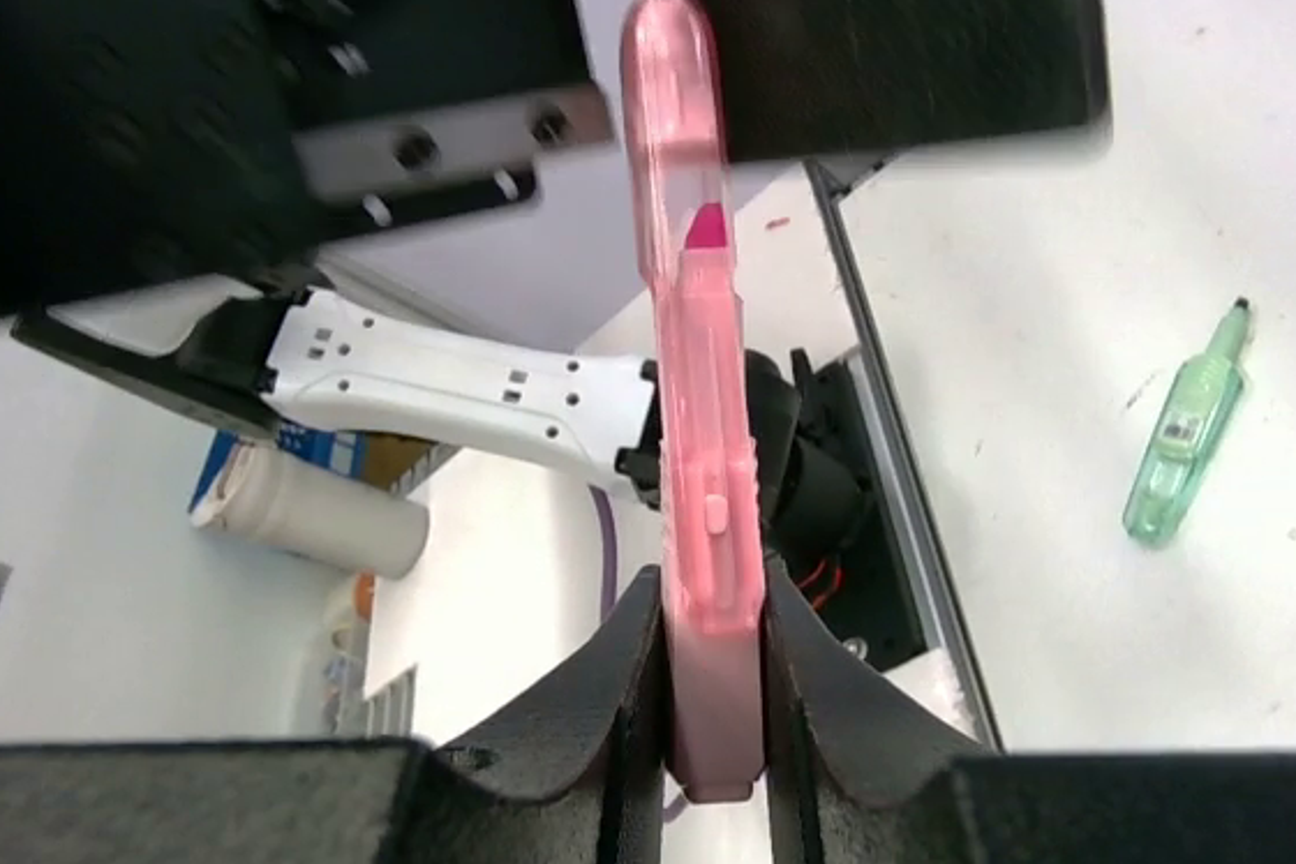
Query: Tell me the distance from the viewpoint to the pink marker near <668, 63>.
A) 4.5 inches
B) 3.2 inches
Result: A
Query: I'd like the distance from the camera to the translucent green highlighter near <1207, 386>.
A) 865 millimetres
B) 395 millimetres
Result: B
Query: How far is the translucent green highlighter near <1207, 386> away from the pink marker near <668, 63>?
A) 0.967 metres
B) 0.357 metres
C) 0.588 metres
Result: B
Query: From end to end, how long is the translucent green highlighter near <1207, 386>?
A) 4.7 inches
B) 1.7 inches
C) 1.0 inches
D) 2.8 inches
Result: A
